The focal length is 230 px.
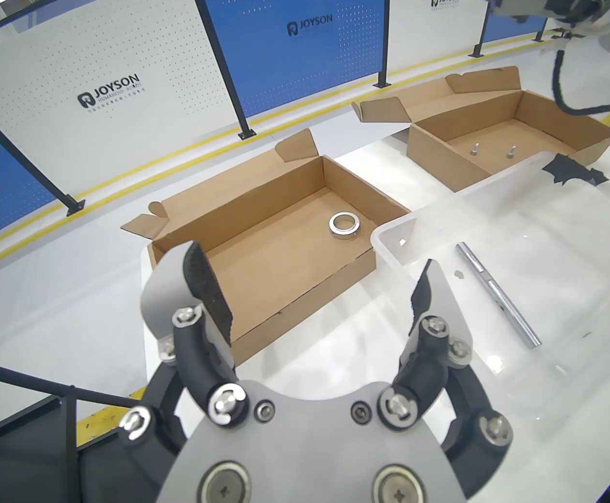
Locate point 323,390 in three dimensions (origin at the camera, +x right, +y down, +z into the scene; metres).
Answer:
(0.021, 0.156, 0.257)

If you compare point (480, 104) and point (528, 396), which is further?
point (480, 104)

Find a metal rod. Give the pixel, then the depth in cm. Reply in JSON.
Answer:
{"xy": [496, 294], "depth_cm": 28.1}

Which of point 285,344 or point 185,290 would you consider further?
point 285,344

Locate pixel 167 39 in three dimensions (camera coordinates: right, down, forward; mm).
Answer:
(-787, -1215, 1216)

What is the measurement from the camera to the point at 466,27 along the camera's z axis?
1.996 meters

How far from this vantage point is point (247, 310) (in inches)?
12.80

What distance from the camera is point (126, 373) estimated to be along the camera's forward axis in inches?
31.34

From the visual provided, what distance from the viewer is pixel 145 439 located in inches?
2.51

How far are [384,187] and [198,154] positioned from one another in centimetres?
157.2

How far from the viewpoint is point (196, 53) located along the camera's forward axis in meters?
1.323

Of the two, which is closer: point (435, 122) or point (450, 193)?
point (450, 193)

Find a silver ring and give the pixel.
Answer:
[345, 225]

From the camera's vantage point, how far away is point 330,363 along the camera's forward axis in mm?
273

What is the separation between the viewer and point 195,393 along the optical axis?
0.068 meters

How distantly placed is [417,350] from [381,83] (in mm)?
2459

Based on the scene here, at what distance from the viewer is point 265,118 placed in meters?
1.788

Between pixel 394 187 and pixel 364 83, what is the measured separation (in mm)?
2015

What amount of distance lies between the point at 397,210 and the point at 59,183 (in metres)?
1.963
